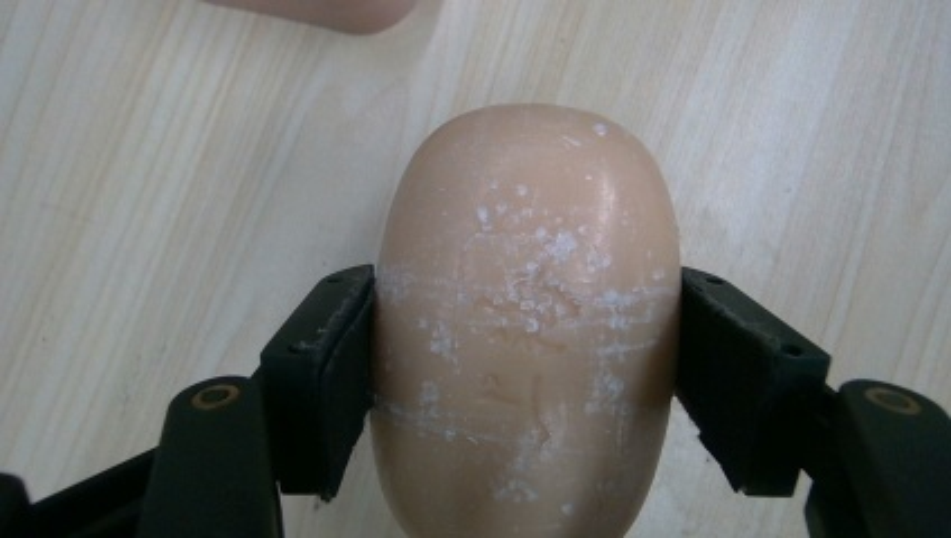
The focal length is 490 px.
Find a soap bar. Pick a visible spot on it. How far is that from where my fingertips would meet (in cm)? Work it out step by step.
Where the fingertips would meet: at (517, 301), depth ≈ 11.4 cm
Soap bar: at (530, 263), depth ≈ 7.3 cm
Ahead = object depth − fingertip depth = 7.3 − 11.4 = -4.1 cm
Right of the fingertips ≈ -0.1 cm
Down from the fingertips ≈ -0.8 cm
Total distance = √(ahead² + right² + down²) = √((-4.1)² + (-0.1)² + (-0.8)²) = 4.2 cm
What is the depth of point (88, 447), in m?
0.157
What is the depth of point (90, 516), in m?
0.060
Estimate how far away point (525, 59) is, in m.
0.156
